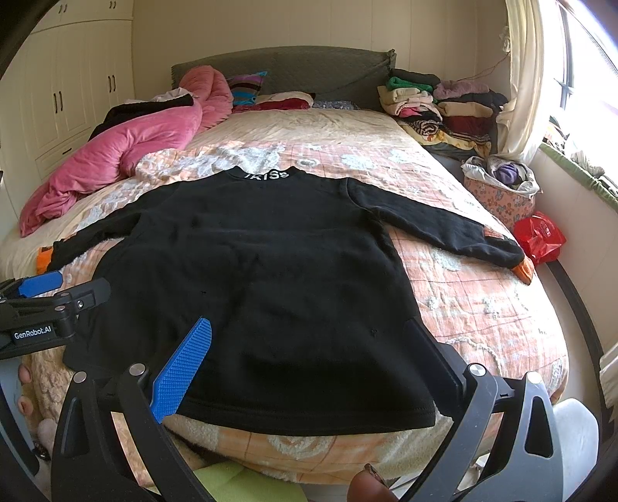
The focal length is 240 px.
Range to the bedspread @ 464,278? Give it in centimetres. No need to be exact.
27 cm
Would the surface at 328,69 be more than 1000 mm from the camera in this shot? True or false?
True
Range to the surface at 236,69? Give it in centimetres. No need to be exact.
155 cm
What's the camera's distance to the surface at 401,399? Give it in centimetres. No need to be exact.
16 cm
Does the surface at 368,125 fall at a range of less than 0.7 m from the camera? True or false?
False
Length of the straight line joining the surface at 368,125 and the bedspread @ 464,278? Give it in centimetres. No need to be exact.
110 cm
